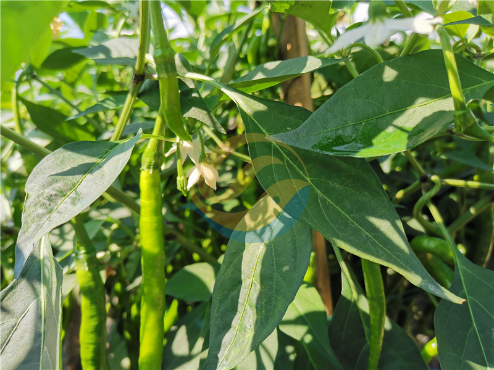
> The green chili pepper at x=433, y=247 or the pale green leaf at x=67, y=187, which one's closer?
The pale green leaf is closer.
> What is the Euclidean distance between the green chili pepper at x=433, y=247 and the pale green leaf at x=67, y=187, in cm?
Straight line: 18.8 cm.
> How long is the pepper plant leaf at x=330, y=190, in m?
It's about 0.132 m long.
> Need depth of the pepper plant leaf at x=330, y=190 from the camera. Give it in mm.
Roughly 155 mm from the viewpoint.
